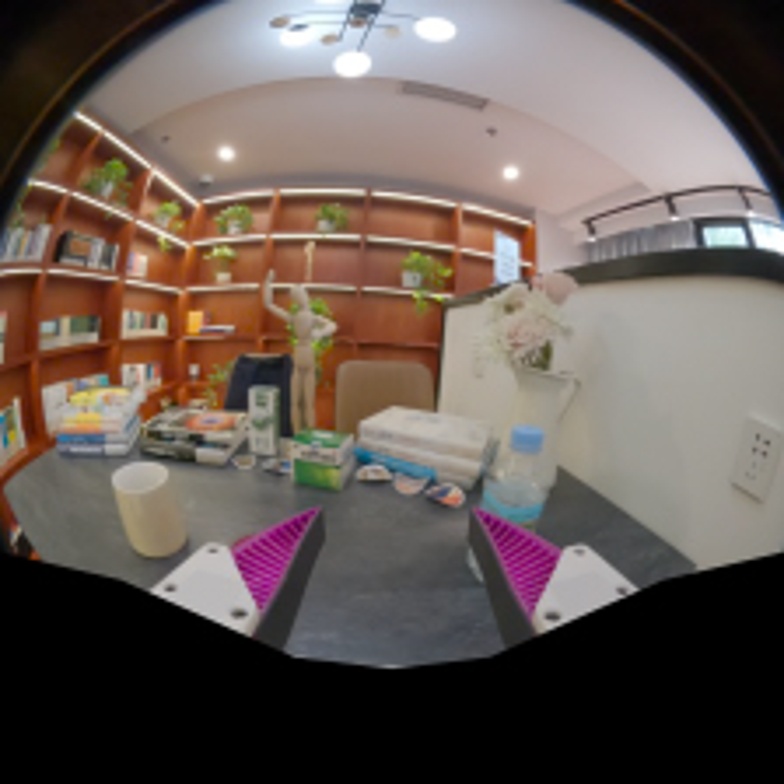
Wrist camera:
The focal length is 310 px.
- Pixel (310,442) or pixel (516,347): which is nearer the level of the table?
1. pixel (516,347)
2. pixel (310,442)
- 2. pixel (310,442)
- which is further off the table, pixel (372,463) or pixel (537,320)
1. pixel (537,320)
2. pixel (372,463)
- 1. pixel (537,320)
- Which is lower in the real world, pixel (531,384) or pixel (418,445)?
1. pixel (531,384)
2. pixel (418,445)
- 2. pixel (418,445)
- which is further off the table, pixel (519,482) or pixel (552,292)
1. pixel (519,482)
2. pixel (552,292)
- 2. pixel (552,292)
